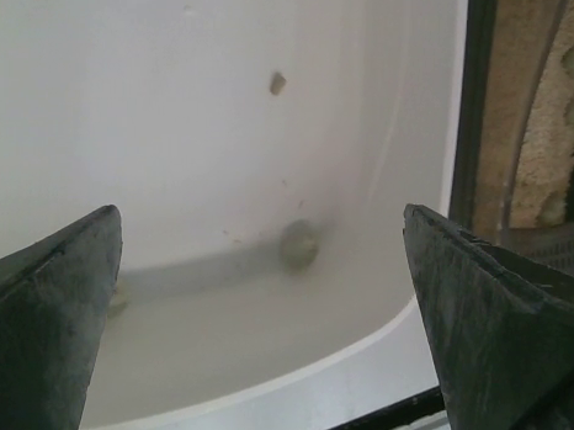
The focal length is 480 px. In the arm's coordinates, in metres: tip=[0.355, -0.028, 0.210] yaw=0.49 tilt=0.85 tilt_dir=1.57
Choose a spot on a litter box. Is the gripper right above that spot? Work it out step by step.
Litter box: pixel (60, 75)
Where the gripper would land: (127, 147)
Gap right in the picture ≈ -0.039 m
Gap up in the picture ≈ 0.047 m
Picture right, in the arm's axes = (cos(yaw), sin(yaw)) = (cos(0.49), sin(0.49)) = (0.882, 0.471)
Picture up, in the arm's axes = (-sin(yaw), cos(yaw)) = (-0.471, 0.882)
Move = gap right × picture right + gap up × picture up = -0.039 × (0.882, 0.471) + 0.047 × (-0.471, 0.882) = (-0.057, 0.023) m
New position = tip + move = (0.355, -0.028) + (-0.057, 0.023) = (0.298, -0.005) m
Length of the move = √((-0.057)² + 0.023²) = 0.061 m
Lined up (within 0.02 m)? 0.061 ≥ 0.02, so no
